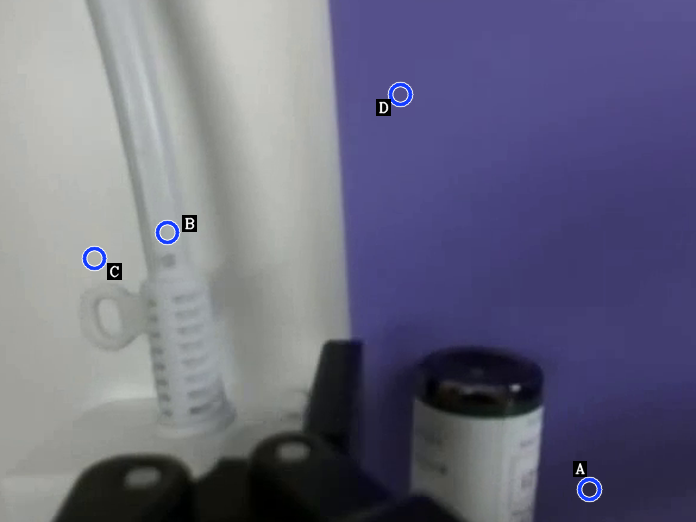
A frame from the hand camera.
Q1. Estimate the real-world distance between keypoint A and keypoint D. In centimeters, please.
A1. 8.8

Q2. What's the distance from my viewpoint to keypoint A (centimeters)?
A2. 17.4

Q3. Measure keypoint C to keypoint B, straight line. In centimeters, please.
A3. 3.4

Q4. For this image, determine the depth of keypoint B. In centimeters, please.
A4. 15.9

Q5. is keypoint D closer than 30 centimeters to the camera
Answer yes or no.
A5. yes

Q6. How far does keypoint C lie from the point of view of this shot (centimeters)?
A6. 18.7

